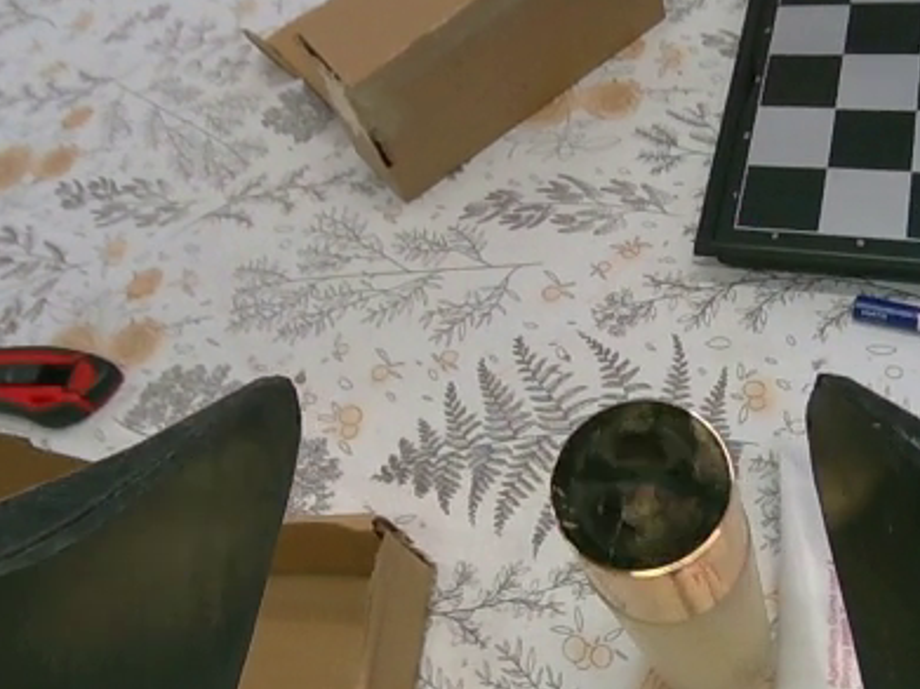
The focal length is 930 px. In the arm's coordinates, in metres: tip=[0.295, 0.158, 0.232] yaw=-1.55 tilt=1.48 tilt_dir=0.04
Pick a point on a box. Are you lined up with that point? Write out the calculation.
Box: pixel (448, 45)
Going straight down, the gripper lands at: (624, 529)
Offset right in the picture ≈ -0.090 m
Offset up in the picture ≈ 0.264 m
Picture right, in the arm's axes = (cos(yaw), sin(yaw)) = (cos(-1.55), sin(-1.55)) = (0.021, -1.000)
Picture up, in the arm's axes = (-sin(yaw), cos(yaw)) = (1.000, 0.021)
Move = offset right · picture right + offset up · picture up = -0.090 · (0.021, -1.000) + 0.264 · (1.000, 0.021) = (0.262, 0.096) m
Target = tip + move = (0.295, 0.158) + (0.262, 0.096) = (0.557, 0.254) m
Distance to move = √(0.262² + 0.096²) = 0.279 m
Lined up (within 0.02 m)? 0.279 ≥ 0.02, so no
